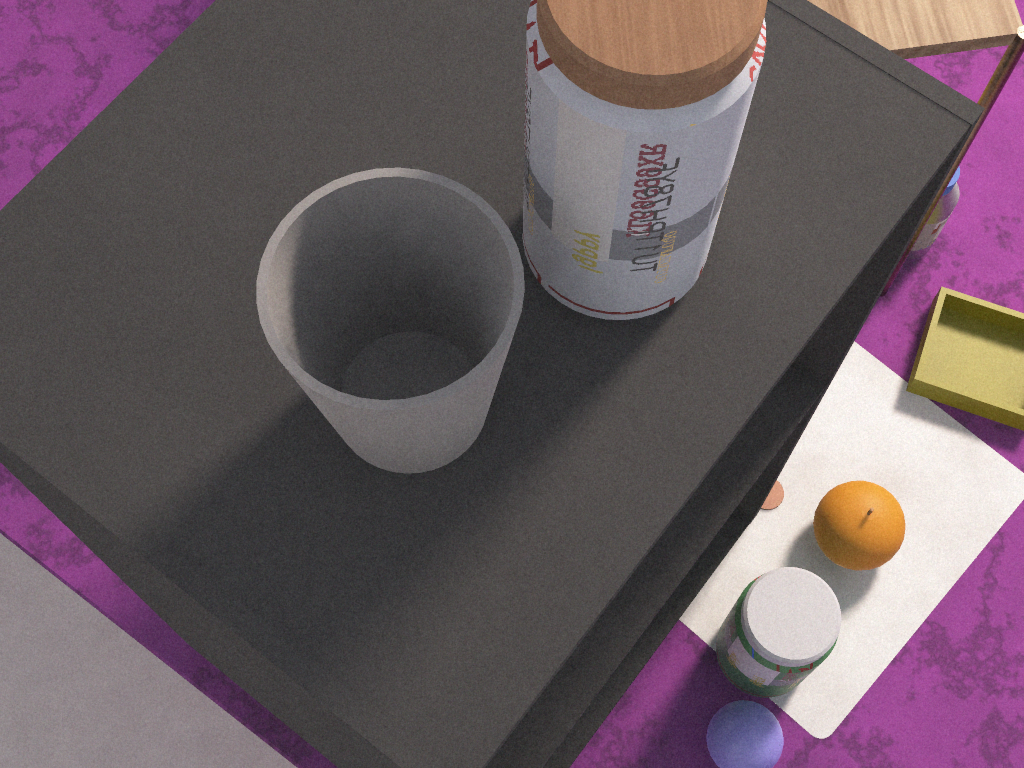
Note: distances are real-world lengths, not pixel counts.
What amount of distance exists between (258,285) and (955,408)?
76.5 centimetres

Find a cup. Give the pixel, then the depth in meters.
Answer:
(394, 311), 0.485 meters

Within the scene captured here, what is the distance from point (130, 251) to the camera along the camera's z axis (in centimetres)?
51.3

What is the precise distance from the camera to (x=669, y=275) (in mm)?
473

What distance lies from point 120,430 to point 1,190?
711mm

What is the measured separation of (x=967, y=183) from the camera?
1.13 meters

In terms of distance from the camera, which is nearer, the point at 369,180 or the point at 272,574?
the point at 369,180

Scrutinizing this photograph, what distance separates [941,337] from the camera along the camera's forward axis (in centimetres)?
107.6

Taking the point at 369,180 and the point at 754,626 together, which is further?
the point at 754,626

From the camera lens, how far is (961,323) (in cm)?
108.1

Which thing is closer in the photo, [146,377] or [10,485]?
[146,377]

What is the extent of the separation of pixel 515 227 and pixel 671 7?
15.4cm

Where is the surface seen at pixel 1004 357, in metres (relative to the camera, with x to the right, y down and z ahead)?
(0.367, -0.020, 1.071)

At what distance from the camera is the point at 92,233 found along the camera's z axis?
1.693 ft

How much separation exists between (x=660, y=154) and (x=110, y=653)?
169.1 cm

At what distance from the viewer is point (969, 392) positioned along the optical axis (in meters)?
1.04

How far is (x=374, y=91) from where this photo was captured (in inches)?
21.19

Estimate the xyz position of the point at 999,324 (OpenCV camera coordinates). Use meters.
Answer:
(0.366, -0.045, 1.078)
